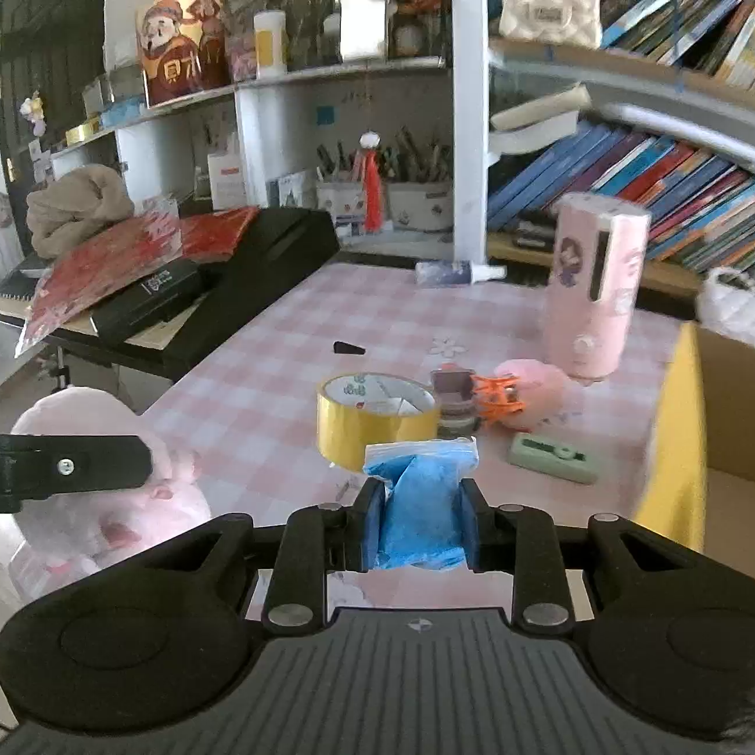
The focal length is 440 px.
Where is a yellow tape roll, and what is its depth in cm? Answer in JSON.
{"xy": [374, 419], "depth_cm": 26.9}
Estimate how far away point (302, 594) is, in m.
0.061
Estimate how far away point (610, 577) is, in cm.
6.5
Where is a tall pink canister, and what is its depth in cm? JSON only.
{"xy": [598, 291], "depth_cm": 34.1}
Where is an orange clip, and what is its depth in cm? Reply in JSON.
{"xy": [493, 401], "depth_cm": 31.2}
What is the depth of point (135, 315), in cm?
45.0
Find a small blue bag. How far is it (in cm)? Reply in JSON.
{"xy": [418, 511], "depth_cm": 12.1}
